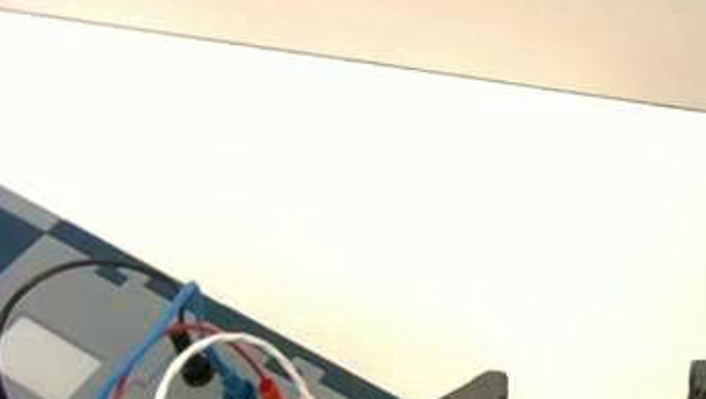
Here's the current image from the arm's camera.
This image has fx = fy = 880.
<question>Estimate how far from the lens the spot at [285, 17] is. No need to be exact.</question>
<answer>~607 millimetres</answer>
<question>Estimate the real-world distance between the spot at [87, 163] and the spot at [256, 251]. No need to be exact.</question>
<answer>~135 millimetres</answer>
<question>depth of the spot at [256, 251]
No need to be exact.</question>
<answer>~524 millimetres</answer>
<question>Camera distance of the spot at [581, 157]? No need to be exact.</question>
<answer>~533 millimetres</answer>
